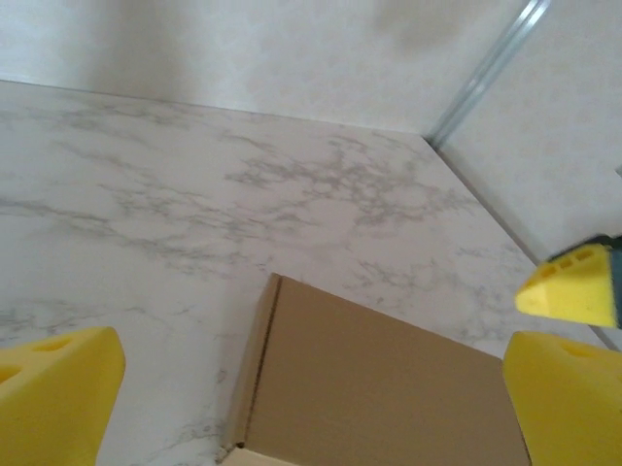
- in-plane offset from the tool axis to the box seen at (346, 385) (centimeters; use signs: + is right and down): (+2.7, +19.8)
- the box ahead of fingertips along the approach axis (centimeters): 14.6
